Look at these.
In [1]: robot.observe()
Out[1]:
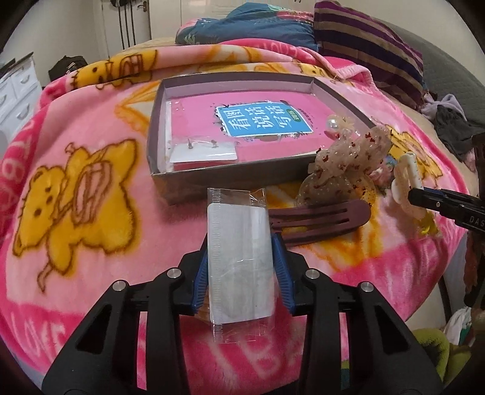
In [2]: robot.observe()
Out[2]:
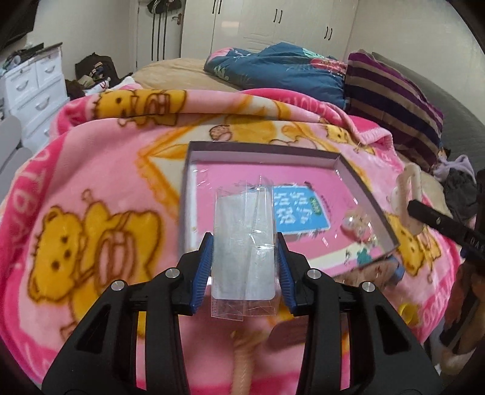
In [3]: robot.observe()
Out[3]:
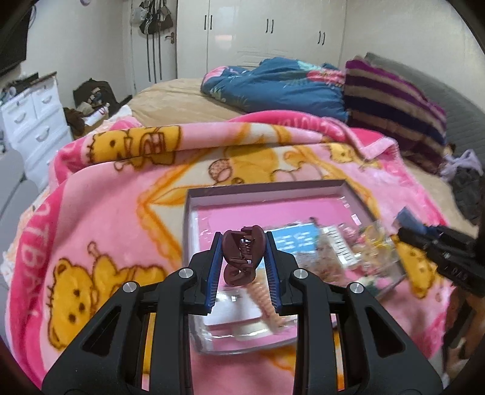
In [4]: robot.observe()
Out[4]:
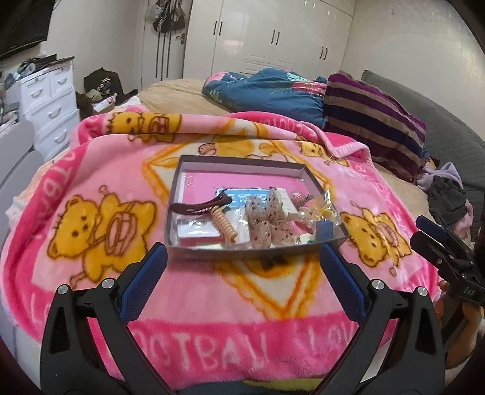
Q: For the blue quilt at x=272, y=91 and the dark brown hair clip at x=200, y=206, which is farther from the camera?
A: My answer is the blue quilt.
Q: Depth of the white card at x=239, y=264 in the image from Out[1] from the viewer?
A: The white card at x=239, y=264 in the image from Out[1] sits about 100mm away.
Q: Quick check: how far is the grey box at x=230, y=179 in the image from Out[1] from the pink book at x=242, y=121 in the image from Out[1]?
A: It comes to 117mm.
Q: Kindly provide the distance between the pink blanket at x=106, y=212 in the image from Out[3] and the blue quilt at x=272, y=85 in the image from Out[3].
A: Close to 624mm.
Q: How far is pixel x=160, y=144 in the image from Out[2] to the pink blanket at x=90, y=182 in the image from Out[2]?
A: 149mm
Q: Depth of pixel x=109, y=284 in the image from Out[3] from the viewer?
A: Pixel x=109, y=284 in the image from Out[3] sits about 181mm away.
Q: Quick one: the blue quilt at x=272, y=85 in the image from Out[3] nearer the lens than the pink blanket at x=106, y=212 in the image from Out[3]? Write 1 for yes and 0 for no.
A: 0
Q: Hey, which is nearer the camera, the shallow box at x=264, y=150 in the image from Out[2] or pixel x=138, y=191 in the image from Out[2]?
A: Pretty sure it's pixel x=138, y=191 in the image from Out[2].
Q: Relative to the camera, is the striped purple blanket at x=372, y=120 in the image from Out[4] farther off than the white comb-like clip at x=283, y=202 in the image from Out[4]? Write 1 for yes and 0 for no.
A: 1
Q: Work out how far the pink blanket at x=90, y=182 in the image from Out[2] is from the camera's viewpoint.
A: 224mm, roughly.
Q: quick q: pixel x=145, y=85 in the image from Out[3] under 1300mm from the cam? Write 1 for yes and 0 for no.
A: 0
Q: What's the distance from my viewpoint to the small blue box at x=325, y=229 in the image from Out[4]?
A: That's 295mm.
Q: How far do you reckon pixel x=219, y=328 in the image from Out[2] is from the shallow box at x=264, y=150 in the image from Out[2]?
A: Looks like 274mm.
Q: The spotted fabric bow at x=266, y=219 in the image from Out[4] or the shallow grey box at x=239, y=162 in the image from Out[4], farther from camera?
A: That's the shallow grey box.
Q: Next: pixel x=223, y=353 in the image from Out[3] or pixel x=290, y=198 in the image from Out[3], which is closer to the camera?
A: That would be pixel x=223, y=353 in the image from Out[3].
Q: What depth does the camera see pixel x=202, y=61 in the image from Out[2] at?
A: Its depth is about 1092mm.
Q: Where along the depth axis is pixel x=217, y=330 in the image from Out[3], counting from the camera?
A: Maybe 165mm.
